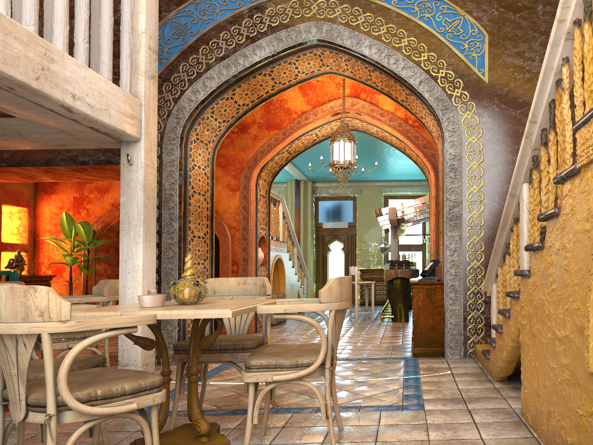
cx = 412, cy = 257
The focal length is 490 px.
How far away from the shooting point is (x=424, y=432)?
365 cm

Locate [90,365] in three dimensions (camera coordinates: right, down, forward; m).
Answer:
(-2.05, 0.68, 3.13)

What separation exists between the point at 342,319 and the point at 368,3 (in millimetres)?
5264

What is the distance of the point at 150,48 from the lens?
15.6ft

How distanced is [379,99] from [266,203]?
330 cm

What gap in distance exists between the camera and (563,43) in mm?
3051

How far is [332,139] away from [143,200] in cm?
473

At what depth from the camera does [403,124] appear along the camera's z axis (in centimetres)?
1002

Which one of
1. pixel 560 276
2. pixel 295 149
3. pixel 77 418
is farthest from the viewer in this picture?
pixel 295 149

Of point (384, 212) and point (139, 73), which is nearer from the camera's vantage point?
point (139, 73)

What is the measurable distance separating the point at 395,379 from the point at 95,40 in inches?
174

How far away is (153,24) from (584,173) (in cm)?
452

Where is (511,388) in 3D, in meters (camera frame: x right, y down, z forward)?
(0.98, 1.31, 4.94)

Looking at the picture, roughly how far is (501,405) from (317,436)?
5.40 feet

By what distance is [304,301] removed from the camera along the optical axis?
12.2 ft

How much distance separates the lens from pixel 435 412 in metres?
4.15

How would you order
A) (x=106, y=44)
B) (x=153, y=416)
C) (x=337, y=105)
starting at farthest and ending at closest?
(x=337, y=105)
(x=106, y=44)
(x=153, y=416)

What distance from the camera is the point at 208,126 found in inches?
286

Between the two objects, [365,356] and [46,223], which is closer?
[365,356]

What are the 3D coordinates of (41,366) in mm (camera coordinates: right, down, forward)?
(-2270, 663, 3013)

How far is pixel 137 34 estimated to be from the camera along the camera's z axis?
4.65 m

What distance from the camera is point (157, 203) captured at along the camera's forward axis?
6721mm

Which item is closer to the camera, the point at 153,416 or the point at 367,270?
the point at 153,416
